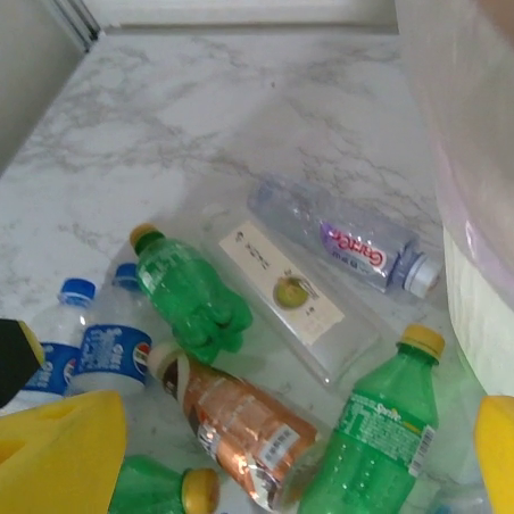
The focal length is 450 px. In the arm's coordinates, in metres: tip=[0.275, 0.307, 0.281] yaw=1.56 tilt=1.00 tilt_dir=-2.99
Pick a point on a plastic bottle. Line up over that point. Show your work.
Plastic bottle: at (382, 434)
Where the gripper would land: (389, 484)
Gap right in the picture ~ 0.000 m
Gap up in the picture ~ 0.027 m
Picture right, in the arm's axes = (cos(yaw), sin(yaw)) = (cos(1.56), sin(1.56)) = (0.011, 1.000)
Picture up, in the arm's axes = (-sin(yaw), cos(yaw)) = (-1.000, 0.011)
Move = gap right * picture right + gap up * picture up = 0.000 * (0.011, 1.000) + 0.027 * (-1.000, 0.011) = (-0.027, 0.000) m
Target = tip + move = (0.275, 0.307) + (-0.027, 0.000) = (0.248, 0.307) m
Length of the move = sqrt((-0.027)**2 + 0.000**2) = 0.027 m
Lined up already (within 0.02 m)? 0.027 >= 0.02, so no
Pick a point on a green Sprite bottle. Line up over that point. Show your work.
Green Sprite bottle: at (208, 315)
Where the gripper would land: (389, 484)
Gap right in the picture ~ -0.127 m
Gap up in the picture ~ 0.118 m
Picture right, in the arm's axes = (cos(yaw), sin(yaw)) = (cos(1.56), sin(1.56)) = (0.011, 1.000)
Picture up, in the arm's axes = (-sin(yaw), cos(yaw)) = (-1.000, 0.011)
Move = gap right * picture right + gap up * picture up = -0.127 * (0.011, 1.000) + 0.118 * (-1.000, 0.011) = (-0.119, -0.126) m
Target = tip + move = (0.275, 0.307) + (-0.119, -0.126) = (0.156, 0.181) m
Length of the move = sqrt((-0.119)**2 + (-0.126)**2) = 0.173 m
Lined up already (within 0.02 m)? 0.173 >= 0.02, so no
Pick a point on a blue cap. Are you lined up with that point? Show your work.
Blue cap: at (76, 291)
Where the gripper would land: (389, 484)
Gap right in the picture ~ -0.277 m
Gap up in the picture ~ 0.163 m
Picture right, in the arm's axes = (cos(yaw), sin(yaw)) = (cos(1.56), sin(1.56)) = (0.011, 1.000)
Picture up, in the arm's axes = (-sin(yaw), cos(yaw)) = (-1.000, 0.011)
Move = gap right * picture right + gap up * picture up = -0.277 * (0.011, 1.000) + 0.163 * (-1.000, 0.011) = (-0.166, -0.275) m
Target = tip + move = (0.275, 0.307) + (-0.166, -0.275) = (0.109, 0.032) m
Length of the move = sqrt((-0.166)**2 + (-0.275)**2) = 0.321 m
Lined up (within 0.02 m)? 0.321 >= 0.02, so no
